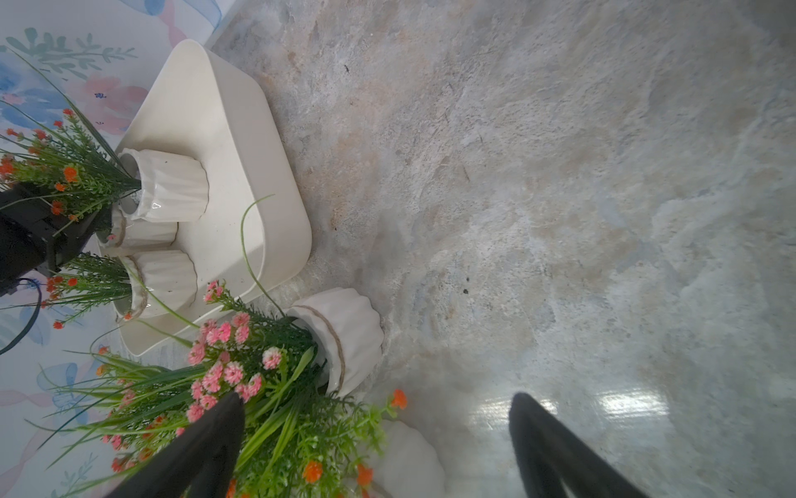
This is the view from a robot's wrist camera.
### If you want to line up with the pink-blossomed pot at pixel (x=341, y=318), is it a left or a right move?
left

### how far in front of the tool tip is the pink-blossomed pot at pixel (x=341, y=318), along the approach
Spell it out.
fourteen centimetres

